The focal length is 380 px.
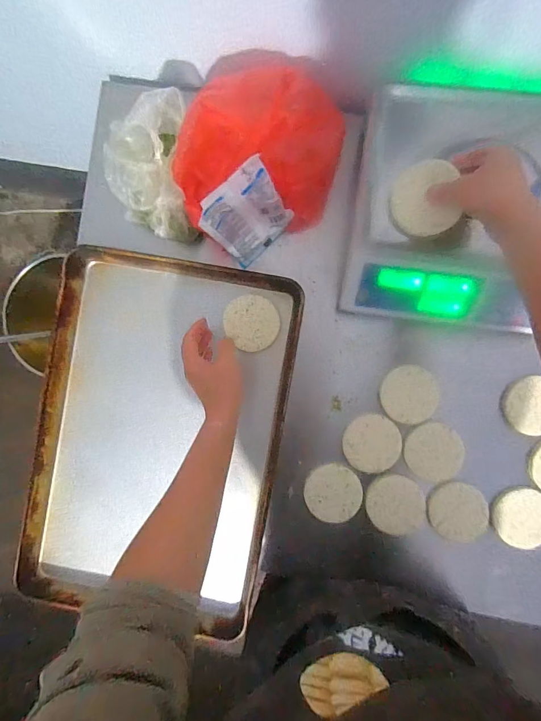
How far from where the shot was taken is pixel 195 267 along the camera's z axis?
0.63m

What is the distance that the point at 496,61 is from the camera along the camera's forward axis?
20.59 inches

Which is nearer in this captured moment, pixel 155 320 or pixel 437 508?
pixel 437 508

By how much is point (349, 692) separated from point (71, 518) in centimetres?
58.3

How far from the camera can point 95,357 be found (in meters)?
0.70

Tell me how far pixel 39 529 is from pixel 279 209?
0.69 m

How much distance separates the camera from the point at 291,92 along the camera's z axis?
481 mm

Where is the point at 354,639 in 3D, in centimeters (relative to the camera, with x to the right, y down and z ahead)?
(8.6, 28.7, 39.1)

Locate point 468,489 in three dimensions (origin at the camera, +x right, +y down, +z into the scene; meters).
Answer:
(0.327, 0.214, 0.629)

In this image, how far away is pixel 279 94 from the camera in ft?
1.58

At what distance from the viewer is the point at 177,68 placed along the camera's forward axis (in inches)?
25.81

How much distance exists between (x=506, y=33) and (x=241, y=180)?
0.39 metres

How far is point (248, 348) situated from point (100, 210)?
0.37 metres

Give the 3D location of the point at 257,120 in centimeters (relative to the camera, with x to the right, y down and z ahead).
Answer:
(-1.7, -31.4, 49.6)

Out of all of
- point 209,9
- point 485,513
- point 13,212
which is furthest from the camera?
point 13,212

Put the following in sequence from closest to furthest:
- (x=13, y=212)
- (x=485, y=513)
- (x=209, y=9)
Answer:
(x=209, y=9)
(x=485, y=513)
(x=13, y=212)

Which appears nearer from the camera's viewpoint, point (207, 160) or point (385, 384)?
point (207, 160)

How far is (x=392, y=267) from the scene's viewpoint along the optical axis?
56.7cm

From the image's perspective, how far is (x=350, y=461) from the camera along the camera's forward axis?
64.5cm

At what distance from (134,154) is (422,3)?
16.77 inches

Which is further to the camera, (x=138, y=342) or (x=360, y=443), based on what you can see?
(x=138, y=342)

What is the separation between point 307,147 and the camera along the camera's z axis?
1.770 feet
